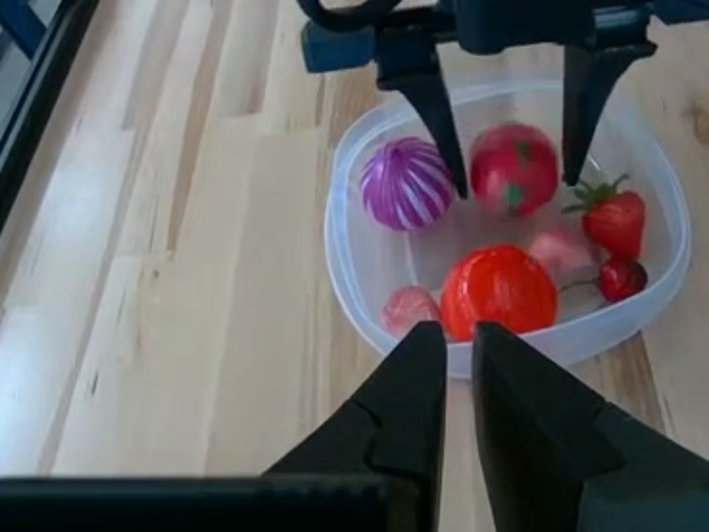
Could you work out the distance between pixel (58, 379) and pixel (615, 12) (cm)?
35.0 cm
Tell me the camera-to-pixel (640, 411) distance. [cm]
27.7 cm
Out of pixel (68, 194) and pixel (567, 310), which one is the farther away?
pixel (68, 194)
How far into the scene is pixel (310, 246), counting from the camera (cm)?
38.0 cm
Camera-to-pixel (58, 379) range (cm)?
37.6 cm
